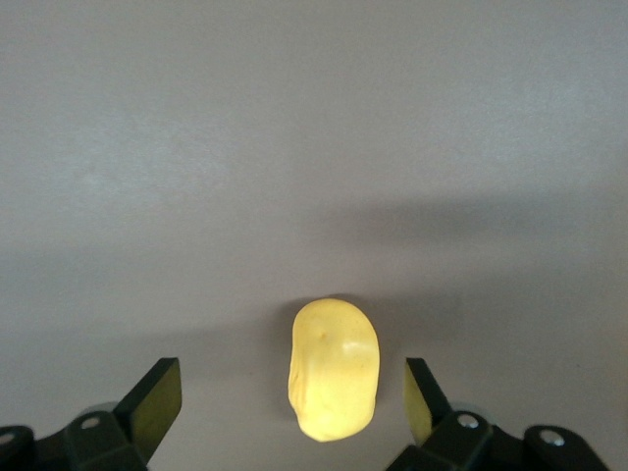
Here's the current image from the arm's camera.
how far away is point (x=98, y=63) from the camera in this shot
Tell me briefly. About 9.9 in.
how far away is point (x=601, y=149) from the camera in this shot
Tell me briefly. 10.3 in, roughly.
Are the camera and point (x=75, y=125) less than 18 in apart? yes
